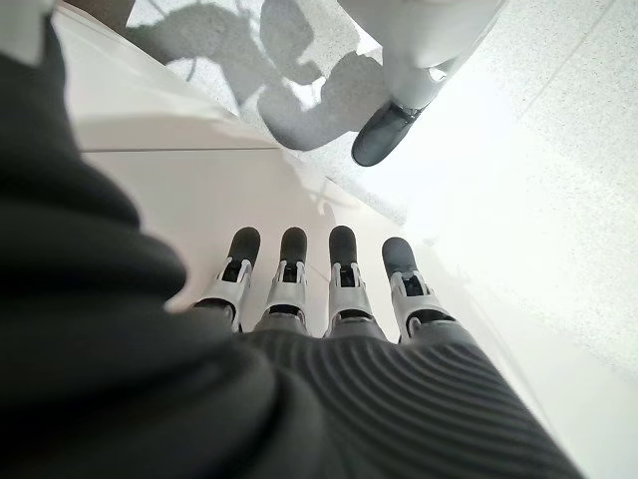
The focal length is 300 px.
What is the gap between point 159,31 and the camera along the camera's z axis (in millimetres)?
537

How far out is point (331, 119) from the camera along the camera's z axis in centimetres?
56.6

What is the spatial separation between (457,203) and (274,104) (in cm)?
40.1

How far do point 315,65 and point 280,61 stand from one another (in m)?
0.063

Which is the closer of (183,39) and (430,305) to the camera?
(430,305)

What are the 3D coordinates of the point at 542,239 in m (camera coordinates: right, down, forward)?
(0.476, -0.005, 0.566)

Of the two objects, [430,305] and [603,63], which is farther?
[603,63]

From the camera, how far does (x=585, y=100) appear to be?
19.45 inches

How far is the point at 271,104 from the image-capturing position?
56.1cm

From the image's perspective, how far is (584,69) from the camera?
1.583 ft

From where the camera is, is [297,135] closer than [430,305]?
No

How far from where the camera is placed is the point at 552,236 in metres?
0.561

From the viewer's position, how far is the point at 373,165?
58.2 cm

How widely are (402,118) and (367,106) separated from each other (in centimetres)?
6.9

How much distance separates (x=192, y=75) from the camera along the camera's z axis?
1.829 ft

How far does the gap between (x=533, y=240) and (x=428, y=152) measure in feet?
0.874

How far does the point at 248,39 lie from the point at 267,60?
0.150ft

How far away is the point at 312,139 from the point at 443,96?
0.245 meters

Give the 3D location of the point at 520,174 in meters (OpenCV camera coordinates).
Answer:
(0.417, -0.124, 0.545)

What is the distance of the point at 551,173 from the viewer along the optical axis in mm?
534

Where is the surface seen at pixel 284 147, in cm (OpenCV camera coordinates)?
(-1.8, -18.3, 57.5)
